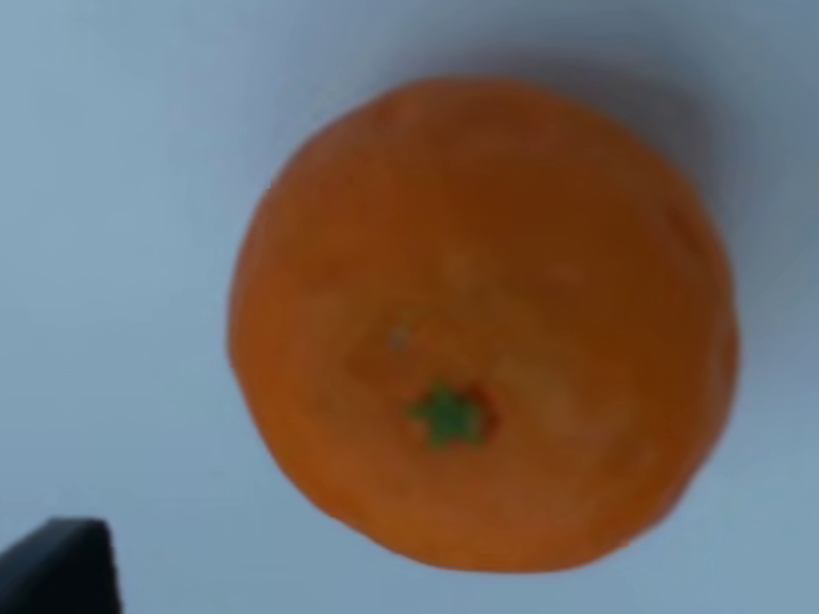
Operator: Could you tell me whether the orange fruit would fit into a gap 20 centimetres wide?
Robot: Yes
